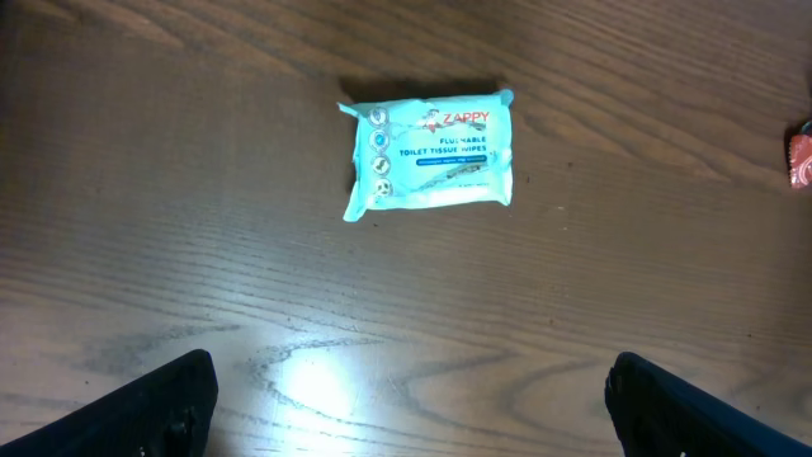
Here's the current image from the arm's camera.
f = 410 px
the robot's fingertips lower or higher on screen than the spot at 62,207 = lower
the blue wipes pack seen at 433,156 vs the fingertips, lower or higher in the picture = higher
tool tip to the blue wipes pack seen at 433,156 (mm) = 198
